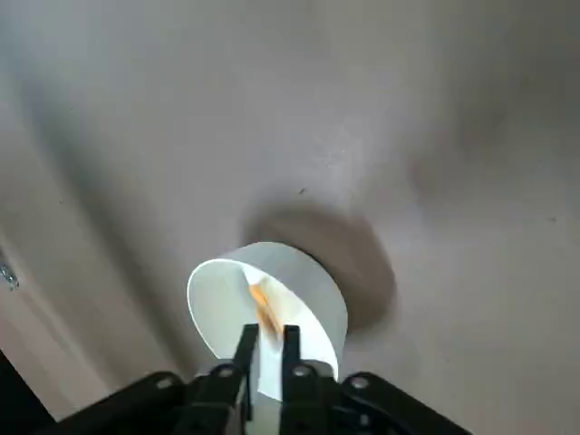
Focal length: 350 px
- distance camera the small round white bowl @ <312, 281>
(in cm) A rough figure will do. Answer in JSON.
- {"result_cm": 21}
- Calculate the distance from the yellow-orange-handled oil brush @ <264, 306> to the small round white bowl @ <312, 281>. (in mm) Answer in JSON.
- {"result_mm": 61}
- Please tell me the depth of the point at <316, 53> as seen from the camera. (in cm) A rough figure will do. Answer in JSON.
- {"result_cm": 17}
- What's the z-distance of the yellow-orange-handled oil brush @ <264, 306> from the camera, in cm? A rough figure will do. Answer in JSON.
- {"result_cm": 26}
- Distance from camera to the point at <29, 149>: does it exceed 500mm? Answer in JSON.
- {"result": false}
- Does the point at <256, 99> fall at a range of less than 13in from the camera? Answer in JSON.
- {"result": true}
